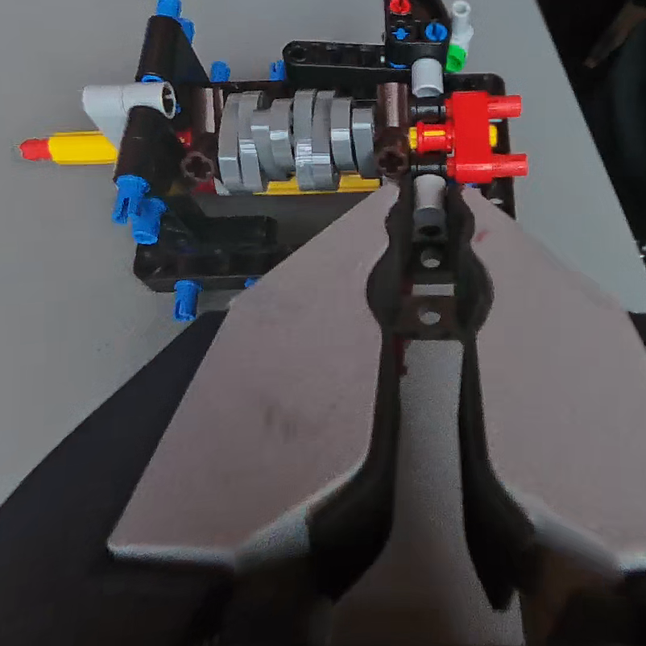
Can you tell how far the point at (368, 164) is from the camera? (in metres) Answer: ~0.140 metres
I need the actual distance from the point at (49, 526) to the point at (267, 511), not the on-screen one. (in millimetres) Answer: ~22 millimetres
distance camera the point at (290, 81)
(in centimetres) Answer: ~15.3 centimetres
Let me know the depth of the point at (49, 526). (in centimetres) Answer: ~7.5 centimetres
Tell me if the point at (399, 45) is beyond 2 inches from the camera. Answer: yes
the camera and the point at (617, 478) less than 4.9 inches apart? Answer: yes
